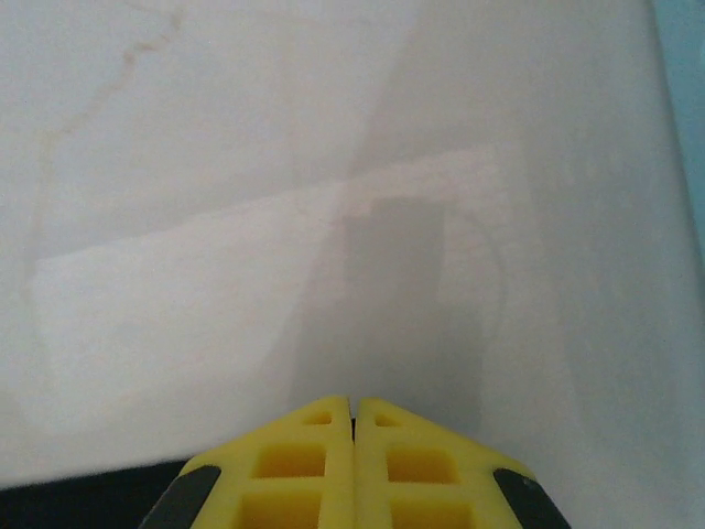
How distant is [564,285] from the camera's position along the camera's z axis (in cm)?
12.0

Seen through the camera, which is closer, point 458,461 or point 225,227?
point 458,461

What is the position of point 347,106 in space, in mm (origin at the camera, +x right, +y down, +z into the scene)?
(-1, -44, 121)

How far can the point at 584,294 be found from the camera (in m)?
0.119

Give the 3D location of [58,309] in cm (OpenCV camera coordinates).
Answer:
(-9.1, 1.4, 13.3)

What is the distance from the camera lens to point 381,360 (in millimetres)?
126

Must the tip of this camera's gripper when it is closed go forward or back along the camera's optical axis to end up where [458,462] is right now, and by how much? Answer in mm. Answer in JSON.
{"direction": "back", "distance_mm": 28}

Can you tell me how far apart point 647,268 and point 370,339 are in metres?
0.079

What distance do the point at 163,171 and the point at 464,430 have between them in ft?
0.382

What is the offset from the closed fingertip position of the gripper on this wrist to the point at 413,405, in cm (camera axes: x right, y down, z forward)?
(1.7, 0.7, 3.2)

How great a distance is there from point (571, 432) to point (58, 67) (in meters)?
0.184

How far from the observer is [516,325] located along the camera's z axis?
0.399 ft

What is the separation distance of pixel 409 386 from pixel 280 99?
3.55 inches

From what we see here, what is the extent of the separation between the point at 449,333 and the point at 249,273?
61mm

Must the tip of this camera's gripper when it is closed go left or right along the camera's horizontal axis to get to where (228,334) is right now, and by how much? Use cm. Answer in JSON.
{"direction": "left", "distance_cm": 3.8}

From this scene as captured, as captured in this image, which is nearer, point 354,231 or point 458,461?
point 458,461

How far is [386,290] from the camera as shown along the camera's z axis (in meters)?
0.124

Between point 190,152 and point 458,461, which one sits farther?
point 190,152

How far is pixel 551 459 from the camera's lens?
12.4 cm

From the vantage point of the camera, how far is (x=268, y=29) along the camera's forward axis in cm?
12.2

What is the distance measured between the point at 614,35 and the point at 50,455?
0.208 m

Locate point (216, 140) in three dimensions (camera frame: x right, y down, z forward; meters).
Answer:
(-0.039, -0.036, 0.125)

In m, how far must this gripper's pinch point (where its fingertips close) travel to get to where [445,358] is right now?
0.040

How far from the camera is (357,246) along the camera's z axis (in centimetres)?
12.4

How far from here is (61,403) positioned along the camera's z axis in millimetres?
136
